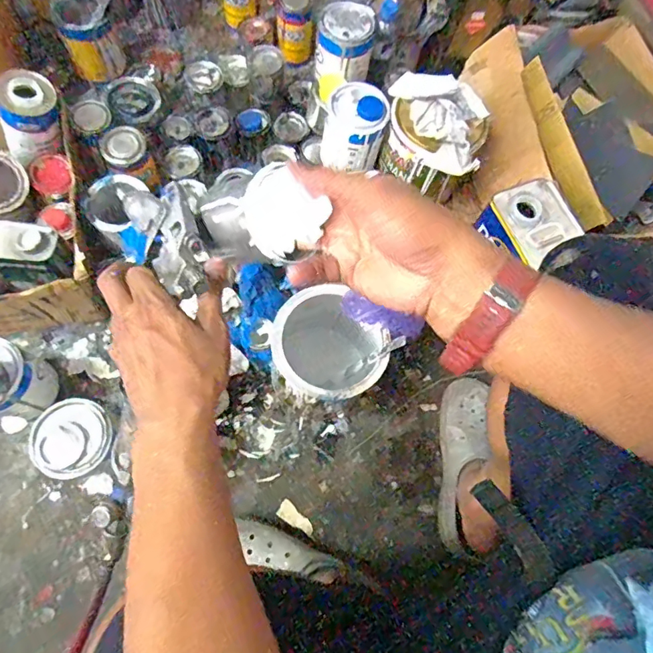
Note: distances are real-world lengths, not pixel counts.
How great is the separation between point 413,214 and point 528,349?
0.11 metres

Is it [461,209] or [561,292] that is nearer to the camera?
[561,292]

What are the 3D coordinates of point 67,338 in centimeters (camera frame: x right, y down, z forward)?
(-44.7, 2.0, 82.5)

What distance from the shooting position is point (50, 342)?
81.9cm

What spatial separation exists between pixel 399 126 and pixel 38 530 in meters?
0.85

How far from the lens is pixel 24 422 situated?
0.78 m

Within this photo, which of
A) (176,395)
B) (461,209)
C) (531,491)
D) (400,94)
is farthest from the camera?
(461,209)

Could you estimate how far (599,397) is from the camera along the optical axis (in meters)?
0.28

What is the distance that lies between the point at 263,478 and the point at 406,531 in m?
0.24

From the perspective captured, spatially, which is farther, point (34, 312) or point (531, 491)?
point (34, 312)

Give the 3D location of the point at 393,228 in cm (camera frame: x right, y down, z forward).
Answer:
(4.1, -6.0, 29.3)

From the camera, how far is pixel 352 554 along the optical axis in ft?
2.46

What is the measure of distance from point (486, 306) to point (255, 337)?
1.951ft

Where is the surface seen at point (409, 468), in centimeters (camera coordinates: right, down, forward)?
(14.0, 23.9, 80.5)

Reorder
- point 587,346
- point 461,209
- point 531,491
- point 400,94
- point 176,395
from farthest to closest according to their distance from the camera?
1. point 461,209
2. point 400,94
3. point 531,491
4. point 176,395
5. point 587,346

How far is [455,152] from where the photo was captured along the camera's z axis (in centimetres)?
75.8

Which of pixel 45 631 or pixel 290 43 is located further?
pixel 290 43

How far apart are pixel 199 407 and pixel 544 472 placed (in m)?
0.31

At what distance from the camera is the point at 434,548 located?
749 mm

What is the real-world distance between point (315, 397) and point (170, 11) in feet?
2.86

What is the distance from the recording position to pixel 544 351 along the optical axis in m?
0.28

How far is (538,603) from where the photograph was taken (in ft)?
1.30

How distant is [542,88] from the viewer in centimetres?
75.5
